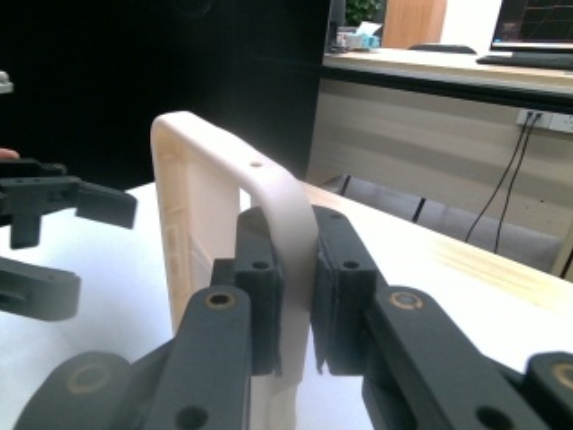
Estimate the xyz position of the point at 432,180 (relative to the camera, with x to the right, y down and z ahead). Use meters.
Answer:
(0.555, -0.135, 1.543)

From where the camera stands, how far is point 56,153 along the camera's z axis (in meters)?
1.21

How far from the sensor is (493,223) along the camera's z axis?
4.821 feet

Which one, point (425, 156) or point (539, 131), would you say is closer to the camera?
point (539, 131)

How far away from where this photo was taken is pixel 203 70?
1.53m

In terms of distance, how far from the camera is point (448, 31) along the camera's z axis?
3.82 metres

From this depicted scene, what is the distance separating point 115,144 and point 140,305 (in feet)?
3.87

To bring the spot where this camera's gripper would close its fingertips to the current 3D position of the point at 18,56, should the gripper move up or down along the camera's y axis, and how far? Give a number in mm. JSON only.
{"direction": "up", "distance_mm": 457}

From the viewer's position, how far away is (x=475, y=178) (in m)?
1.43

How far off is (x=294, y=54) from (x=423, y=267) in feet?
3.68

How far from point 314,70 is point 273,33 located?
23.0 cm

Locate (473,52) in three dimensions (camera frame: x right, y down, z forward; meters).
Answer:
(0.848, -0.741, 1.840)

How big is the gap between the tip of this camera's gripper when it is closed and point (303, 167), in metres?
1.39

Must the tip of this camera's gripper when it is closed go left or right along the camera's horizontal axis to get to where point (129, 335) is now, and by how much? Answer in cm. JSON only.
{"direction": "left", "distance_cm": 12.6}

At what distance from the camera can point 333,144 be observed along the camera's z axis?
5.859 ft

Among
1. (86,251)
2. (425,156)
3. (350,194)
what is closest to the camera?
(86,251)

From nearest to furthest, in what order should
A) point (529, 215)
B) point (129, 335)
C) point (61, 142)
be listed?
point (129, 335), point (61, 142), point (529, 215)

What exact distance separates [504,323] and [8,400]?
38.1cm

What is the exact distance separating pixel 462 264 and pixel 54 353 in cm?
40.9

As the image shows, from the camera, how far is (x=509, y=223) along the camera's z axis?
4.660 ft

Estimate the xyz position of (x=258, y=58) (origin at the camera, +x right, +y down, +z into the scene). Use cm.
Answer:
(-10.6, -58.4, 144.1)

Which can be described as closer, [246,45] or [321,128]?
[246,45]

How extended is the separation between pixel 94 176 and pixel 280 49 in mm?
798

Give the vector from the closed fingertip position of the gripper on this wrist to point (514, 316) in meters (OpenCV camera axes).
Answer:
(0.195, 0.080, 0.236)

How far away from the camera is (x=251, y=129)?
5.237ft

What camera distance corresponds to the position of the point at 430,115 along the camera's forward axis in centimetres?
146.1
